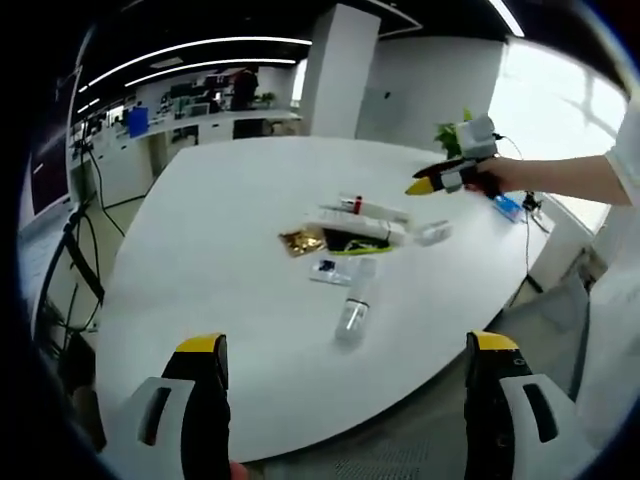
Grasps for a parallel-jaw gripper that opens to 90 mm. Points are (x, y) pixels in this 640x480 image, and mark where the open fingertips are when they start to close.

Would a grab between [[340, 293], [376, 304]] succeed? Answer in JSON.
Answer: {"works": true}

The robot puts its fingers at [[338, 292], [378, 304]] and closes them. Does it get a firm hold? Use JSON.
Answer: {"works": true}

